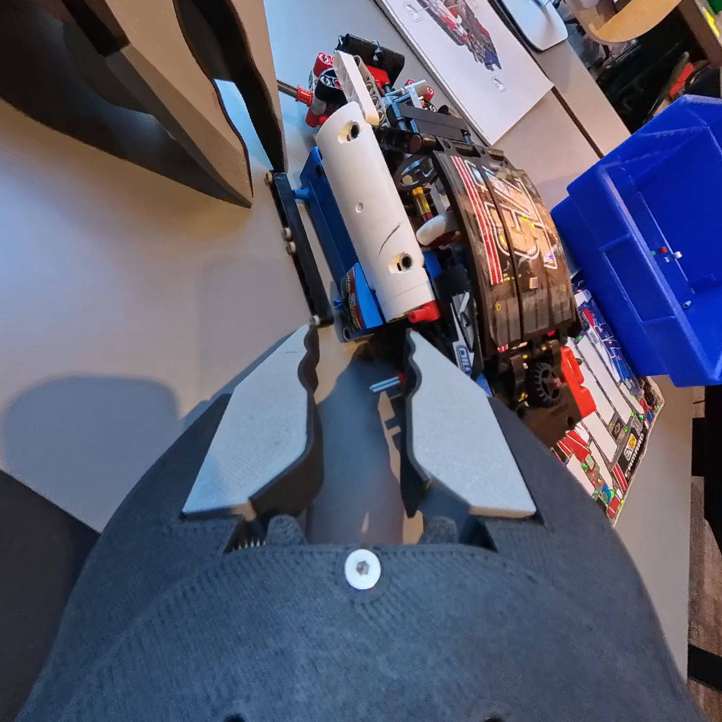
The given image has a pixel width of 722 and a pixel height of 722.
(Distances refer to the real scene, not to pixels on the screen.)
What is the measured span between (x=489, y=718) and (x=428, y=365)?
8.3cm

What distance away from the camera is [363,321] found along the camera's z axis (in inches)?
5.42

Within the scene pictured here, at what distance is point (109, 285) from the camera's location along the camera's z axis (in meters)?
0.12

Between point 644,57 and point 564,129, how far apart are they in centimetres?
157.2

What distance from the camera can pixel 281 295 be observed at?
0.15m

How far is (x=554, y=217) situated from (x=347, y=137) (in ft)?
0.83

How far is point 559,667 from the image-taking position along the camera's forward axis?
4.0 centimetres

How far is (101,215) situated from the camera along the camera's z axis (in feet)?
0.41

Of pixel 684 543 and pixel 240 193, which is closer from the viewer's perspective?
pixel 240 193

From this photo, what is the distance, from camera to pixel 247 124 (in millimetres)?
166

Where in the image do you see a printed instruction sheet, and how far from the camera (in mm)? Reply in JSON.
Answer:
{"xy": [469, 50], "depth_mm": 296}

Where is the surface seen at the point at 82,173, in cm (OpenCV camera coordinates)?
(-11.4, -7.7, 12.4)

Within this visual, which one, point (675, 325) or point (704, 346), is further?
point (704, 346)

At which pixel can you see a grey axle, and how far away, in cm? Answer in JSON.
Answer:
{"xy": [384, 385], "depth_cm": 14.4}

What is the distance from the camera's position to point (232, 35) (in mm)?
122

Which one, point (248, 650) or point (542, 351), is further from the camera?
point (542, 351)

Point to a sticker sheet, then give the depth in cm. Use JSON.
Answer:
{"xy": [609, 449], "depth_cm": 24.2}

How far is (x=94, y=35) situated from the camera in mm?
90

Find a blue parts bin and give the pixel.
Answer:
[645, 234]

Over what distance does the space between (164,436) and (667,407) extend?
0.43 m

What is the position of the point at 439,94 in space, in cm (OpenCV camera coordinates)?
(6.7, -22.8, 25.9)
